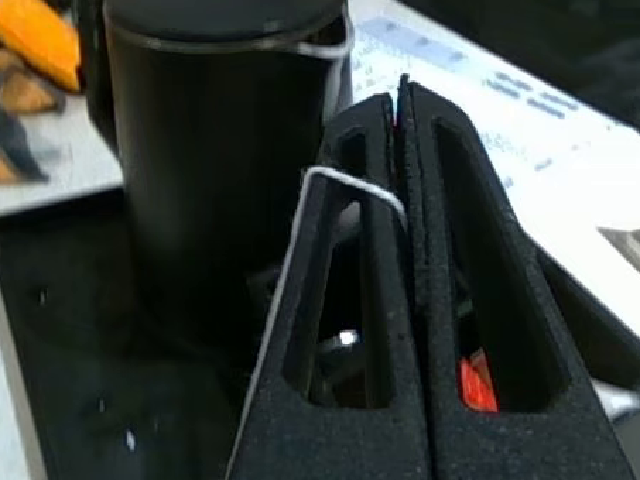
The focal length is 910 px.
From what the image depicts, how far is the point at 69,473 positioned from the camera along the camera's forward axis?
1.443 feet

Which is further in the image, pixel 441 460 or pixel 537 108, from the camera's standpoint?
pixel 537 108

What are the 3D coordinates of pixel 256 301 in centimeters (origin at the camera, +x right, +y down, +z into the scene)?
(-3.1, 2.9, 45.2)

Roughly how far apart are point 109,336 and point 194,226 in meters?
0.102

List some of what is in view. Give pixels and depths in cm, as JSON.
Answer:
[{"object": "kettle", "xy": [222, 112], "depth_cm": 41.3}]

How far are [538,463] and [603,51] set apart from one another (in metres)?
0.845

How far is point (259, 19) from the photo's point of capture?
0.402 metres

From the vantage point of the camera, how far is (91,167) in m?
0.679

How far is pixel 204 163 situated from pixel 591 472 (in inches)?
14.48

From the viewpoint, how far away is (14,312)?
53.5 centimetres

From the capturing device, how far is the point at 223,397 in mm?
471

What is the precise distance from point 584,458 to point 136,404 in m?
0.417

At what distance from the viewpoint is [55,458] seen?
44.8cm

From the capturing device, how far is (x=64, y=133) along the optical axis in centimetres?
71.8

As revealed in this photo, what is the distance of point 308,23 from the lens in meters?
0.401

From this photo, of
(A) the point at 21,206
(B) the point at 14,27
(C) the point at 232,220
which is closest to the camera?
(C) the point at 232,220

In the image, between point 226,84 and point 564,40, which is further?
point 564,40

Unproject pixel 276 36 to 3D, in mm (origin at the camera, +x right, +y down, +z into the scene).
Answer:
(-20, -90, 394)
